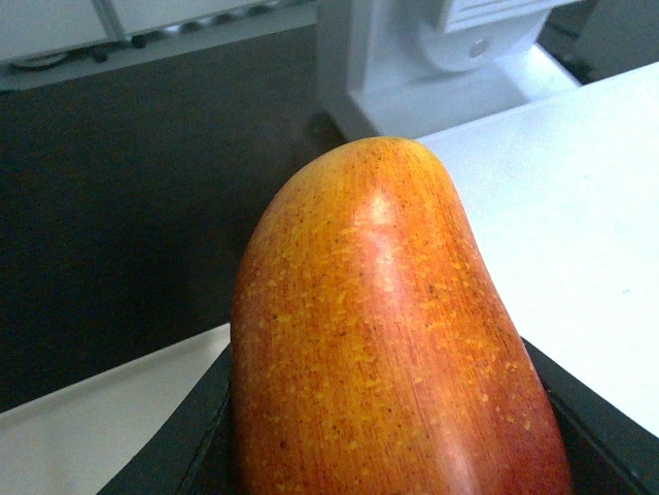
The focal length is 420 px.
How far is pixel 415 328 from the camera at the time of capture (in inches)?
2.53

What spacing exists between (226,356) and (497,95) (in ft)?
1.140

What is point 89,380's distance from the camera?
9.78 inches

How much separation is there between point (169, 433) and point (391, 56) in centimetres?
34.7

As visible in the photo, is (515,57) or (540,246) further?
(515,57)

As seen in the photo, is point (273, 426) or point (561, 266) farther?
point (561, 266)

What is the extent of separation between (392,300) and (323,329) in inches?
0.46

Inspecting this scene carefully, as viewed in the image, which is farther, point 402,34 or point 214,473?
point 402,34

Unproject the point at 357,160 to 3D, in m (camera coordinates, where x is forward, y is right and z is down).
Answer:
(0.080, 0.003, -0.019)

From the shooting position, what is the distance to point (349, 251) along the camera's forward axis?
6.9cm

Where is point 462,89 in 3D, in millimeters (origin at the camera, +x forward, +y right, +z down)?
(348, 103, -142)

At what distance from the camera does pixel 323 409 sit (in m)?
0.061

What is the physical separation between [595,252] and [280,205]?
0.222 meters

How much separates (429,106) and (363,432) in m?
0.306

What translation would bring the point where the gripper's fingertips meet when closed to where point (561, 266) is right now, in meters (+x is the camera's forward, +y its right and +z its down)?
(0.130, 0.115, -0.017)

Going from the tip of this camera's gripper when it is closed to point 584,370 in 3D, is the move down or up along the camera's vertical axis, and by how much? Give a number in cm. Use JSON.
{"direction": "down", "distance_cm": 2.6}

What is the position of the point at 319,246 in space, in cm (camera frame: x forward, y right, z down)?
(7.0, -0.3, -0.2)

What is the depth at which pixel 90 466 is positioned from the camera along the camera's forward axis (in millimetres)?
224

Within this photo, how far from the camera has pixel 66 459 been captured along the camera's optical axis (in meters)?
0.224

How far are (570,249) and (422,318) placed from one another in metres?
0.210

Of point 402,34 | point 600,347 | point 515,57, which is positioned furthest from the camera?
point 515,57

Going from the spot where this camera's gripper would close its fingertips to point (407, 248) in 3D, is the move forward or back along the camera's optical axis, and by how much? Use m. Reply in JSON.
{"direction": "back", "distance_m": 0.030}

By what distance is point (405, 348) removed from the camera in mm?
63

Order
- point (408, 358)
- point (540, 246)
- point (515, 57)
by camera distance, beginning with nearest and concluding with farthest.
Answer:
1. point (408, 358)
2. point (540, 246)
3. point (515, 57)

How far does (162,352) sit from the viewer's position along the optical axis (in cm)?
25.7

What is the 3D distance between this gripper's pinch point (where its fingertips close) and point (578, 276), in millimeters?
175

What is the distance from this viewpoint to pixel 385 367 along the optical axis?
6.1cm
